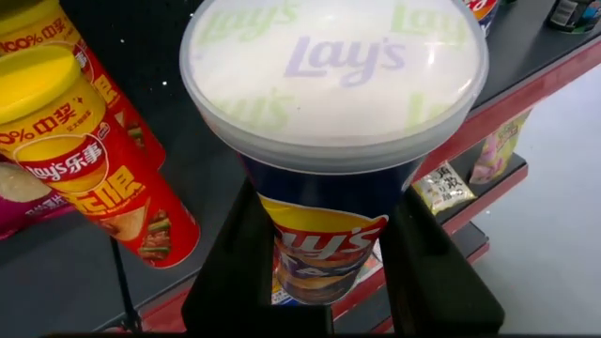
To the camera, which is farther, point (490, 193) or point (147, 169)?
point (490, 193)

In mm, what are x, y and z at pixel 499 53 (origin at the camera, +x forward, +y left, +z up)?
(445, -290, 177)

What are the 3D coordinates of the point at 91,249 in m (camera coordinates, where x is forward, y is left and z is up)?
(0.330, 0.228, -0.082)

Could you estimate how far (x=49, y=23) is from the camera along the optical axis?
0.25 meters

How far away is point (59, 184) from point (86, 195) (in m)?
0.02

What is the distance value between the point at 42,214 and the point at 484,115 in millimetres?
539

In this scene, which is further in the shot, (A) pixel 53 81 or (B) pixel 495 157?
(B) pixel 495 157

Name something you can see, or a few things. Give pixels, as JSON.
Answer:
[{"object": "held can", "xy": [324, 244]}]

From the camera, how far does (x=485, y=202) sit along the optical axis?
79.2 cm

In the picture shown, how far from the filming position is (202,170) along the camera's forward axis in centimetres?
37.4

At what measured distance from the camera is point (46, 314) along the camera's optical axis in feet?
0.95

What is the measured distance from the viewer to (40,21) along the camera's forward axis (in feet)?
0.82

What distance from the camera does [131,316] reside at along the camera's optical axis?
0.918 ft

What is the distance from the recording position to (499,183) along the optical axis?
0.80 metres

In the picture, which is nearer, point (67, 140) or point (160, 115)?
point (67, 140)

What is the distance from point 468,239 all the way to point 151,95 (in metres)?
1.11

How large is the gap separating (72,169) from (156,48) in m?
0.30

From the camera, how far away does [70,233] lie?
1.142ft
